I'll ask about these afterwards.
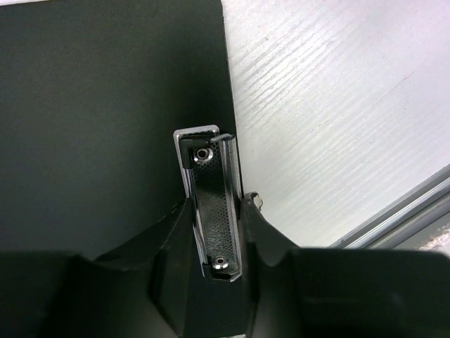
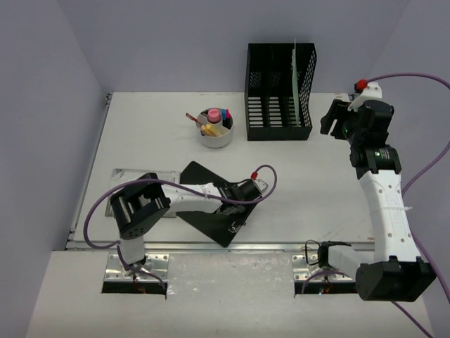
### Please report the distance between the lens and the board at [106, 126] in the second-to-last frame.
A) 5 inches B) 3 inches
A

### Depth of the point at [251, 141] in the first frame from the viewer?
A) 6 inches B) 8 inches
A

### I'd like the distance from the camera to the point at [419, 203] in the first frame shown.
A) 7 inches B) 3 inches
A

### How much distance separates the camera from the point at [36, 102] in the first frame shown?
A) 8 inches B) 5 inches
B

